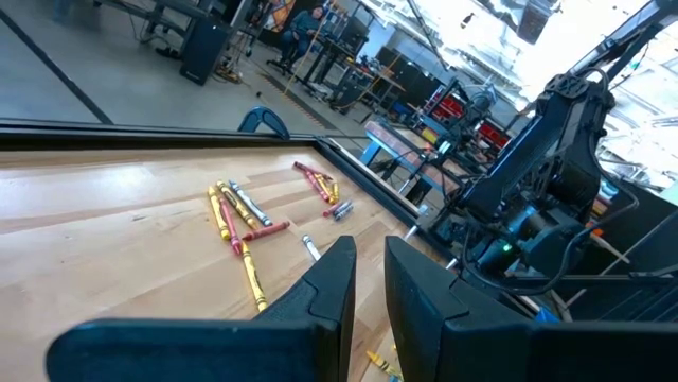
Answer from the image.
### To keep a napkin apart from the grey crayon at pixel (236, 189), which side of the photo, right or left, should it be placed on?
right

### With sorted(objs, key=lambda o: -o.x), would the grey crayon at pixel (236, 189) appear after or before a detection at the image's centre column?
after

